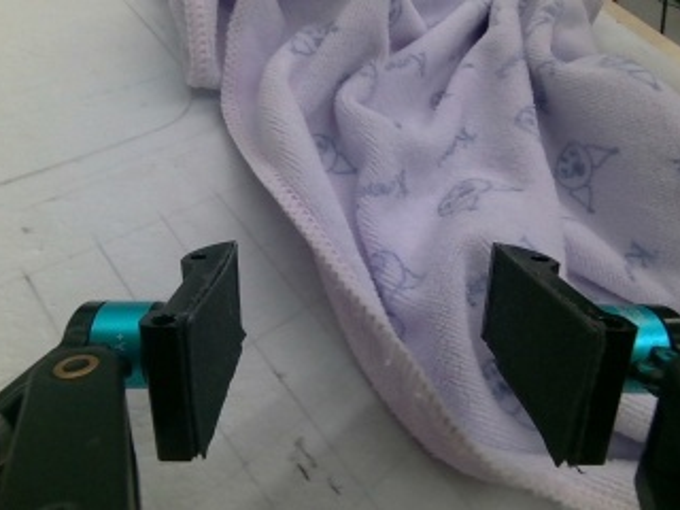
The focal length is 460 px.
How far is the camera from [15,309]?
0.111m

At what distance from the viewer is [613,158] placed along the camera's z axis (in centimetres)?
17.7

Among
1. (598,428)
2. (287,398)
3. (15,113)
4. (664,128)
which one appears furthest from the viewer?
(664,128)

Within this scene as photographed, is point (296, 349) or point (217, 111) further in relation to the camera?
point (217, 111)

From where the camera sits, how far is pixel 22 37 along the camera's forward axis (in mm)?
162

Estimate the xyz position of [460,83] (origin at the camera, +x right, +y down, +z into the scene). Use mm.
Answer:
(50, -71, 194)

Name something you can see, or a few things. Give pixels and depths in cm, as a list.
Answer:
- hem (379, 319): 9.8 cm

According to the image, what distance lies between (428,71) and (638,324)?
0.479 ft

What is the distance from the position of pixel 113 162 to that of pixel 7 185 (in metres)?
0.030

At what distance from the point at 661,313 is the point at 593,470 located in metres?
0.048

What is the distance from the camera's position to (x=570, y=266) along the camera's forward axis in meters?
0.175

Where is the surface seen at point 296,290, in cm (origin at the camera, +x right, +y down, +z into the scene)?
(-1.3, 1.1, 13.8)

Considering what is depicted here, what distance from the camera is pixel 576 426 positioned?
74 millimetres

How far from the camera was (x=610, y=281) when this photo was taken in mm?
170

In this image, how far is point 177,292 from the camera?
0.076 metres

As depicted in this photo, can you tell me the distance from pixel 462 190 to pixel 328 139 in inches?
2.02

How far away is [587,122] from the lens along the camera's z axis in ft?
0.594

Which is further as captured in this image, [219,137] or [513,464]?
[219,137]
